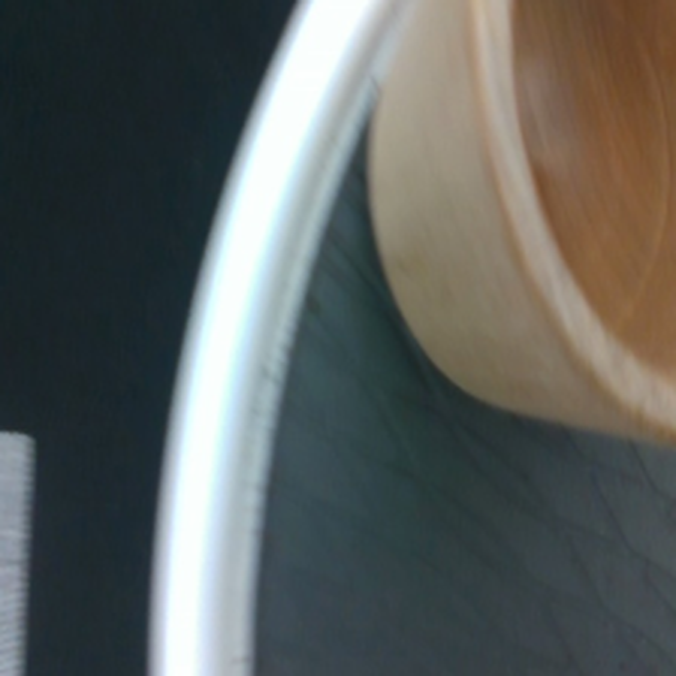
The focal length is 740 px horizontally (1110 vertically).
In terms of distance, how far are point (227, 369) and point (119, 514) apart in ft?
0.636

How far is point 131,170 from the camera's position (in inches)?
12.51

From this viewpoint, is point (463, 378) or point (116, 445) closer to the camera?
point (463, 378)

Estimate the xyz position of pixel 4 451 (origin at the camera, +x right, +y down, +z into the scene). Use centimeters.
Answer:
(-14.1, 3.1, 30.8)

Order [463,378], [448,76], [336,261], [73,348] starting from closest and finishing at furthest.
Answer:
1. [448,76]
2. [463,378]
3. [336,261]
4. [73,348]

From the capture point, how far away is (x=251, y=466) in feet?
0.469

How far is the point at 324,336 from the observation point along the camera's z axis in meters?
0.147

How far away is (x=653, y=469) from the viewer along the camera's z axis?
15.8 centimetres

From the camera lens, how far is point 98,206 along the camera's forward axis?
31.6 cm

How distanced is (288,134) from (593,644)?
0.094 meters

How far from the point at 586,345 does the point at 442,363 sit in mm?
54

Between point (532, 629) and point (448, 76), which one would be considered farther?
point (532, 629)

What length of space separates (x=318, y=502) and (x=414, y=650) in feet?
0.093

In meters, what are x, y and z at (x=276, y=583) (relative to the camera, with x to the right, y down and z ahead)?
(-0.014, 0.032, 0.146)

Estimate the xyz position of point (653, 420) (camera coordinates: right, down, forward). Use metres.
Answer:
(0.034, 0.006, 0.083)

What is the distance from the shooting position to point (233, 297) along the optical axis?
0.454ft

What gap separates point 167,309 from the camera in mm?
317

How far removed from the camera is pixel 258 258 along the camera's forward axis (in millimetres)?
139

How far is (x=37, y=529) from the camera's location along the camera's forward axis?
1.011 ft

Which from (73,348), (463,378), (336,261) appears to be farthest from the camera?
(73,348)

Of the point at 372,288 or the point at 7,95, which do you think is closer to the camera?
the point at 372,288

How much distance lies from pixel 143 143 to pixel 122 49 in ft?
0.092
